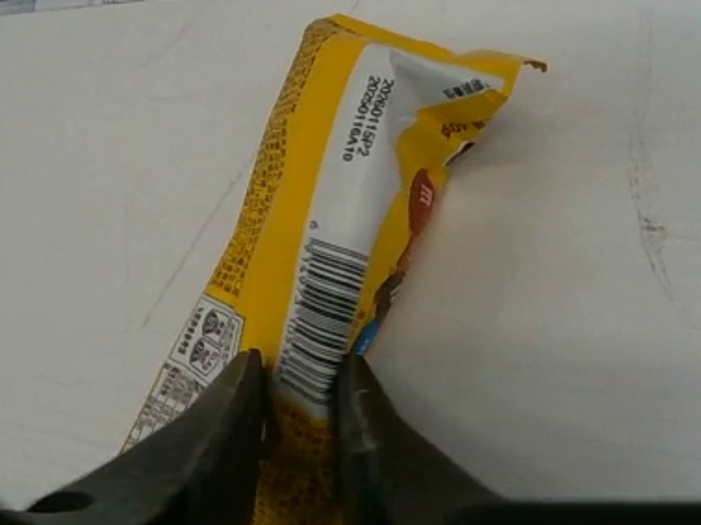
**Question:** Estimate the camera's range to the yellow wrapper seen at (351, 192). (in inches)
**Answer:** 5.2in

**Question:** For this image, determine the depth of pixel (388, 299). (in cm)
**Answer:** 14.6cm

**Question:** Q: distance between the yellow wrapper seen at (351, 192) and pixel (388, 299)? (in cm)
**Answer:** 2.6cm

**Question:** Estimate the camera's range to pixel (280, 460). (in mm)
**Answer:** 134mm

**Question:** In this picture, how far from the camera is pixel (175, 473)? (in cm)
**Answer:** 8.5cm

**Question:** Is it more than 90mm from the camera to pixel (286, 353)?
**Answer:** yes

